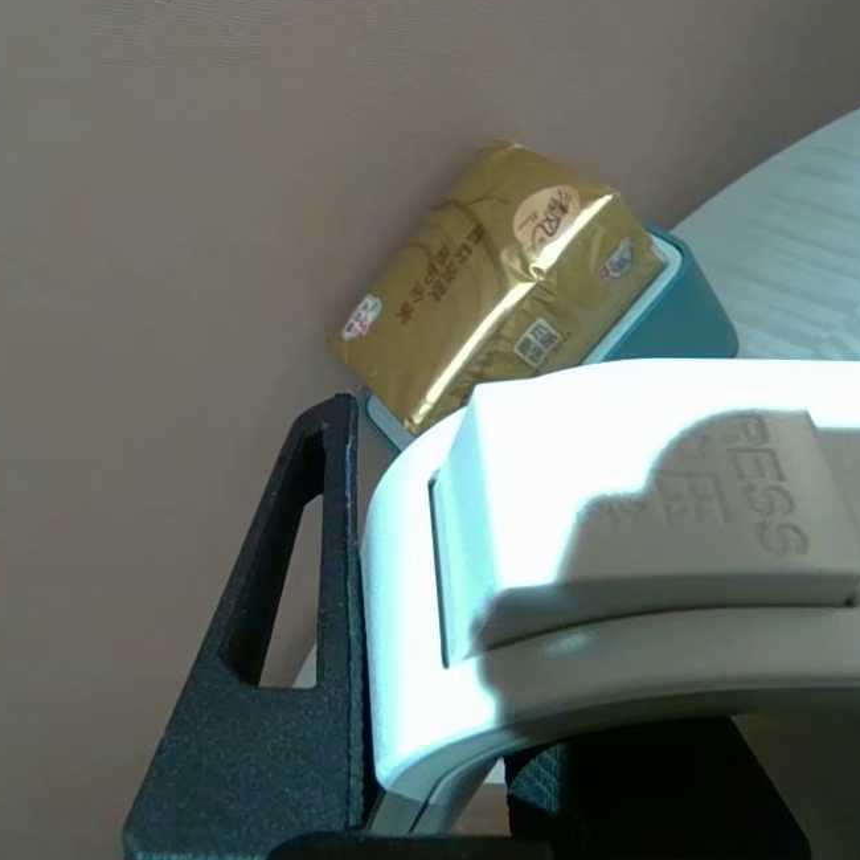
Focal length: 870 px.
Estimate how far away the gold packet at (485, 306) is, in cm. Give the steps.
Physical size: about 14.4 cm
Edges: (391, 412), (596, 182)
Size in pixels = sqrt((596 - 391)^2 + (412 - 182)^2) = 308 px
Depth = focal length * physical size / size in pixels = 870 * 14.4 / 308 = 40.7 cm
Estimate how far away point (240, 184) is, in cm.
40.5
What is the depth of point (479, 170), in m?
0.448
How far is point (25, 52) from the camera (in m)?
0.330
